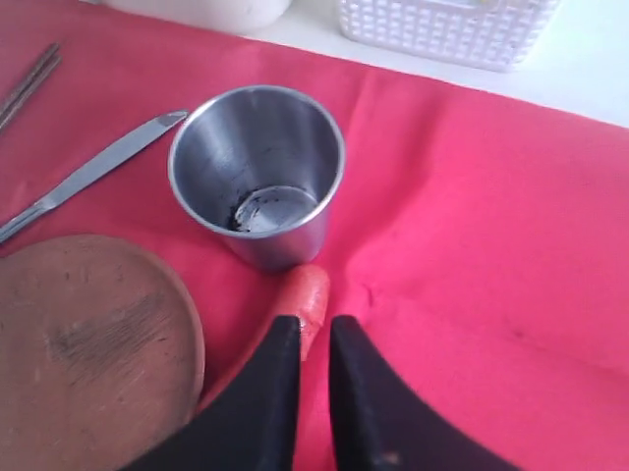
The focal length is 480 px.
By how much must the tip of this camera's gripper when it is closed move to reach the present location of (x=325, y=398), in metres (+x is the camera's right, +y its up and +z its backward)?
(0.005, -0.058, -0.123)

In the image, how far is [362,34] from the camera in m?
0.33

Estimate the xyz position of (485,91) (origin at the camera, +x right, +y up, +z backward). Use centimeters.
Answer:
(10.6, 7.7, -30.0)

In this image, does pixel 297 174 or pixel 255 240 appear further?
pixel 297 174

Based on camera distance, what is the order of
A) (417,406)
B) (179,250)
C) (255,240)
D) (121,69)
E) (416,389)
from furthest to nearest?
(121,69) > (179,250) > (416,389) > (255,240) > (417,406)

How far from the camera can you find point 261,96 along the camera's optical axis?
0.24m

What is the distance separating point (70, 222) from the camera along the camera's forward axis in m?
0.29

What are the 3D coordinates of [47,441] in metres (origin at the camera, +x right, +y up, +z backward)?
(-0.132, -0.112, -0.243)

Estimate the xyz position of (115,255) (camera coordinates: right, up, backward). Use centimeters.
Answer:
(-11.1, -2.2, -27.5)

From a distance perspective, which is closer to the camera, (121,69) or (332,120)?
(332,120)

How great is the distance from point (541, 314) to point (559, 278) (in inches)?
0.90

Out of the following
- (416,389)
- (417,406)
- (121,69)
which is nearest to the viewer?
(417,406)

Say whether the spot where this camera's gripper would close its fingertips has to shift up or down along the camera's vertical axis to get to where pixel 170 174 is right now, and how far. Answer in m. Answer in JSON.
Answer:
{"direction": "up", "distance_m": 0.052}

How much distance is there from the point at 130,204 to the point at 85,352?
0.09 metres

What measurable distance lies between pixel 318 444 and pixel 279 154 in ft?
0.50

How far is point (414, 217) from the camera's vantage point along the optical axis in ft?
0.91

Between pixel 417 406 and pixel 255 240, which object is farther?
pixel 255 240

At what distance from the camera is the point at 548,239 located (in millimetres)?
267

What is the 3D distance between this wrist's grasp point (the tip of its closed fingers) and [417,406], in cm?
4.5

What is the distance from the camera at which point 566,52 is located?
1.060ft

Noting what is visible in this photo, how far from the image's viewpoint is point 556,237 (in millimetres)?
267

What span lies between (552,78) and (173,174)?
0.25 m

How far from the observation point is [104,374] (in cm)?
25.4

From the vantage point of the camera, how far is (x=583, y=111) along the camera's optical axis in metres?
0.30

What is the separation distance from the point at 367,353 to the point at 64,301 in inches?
9.02

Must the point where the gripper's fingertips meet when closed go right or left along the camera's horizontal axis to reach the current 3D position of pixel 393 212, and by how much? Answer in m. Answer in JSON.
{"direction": "right", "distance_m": 0.045}

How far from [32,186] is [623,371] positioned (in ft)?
1.13
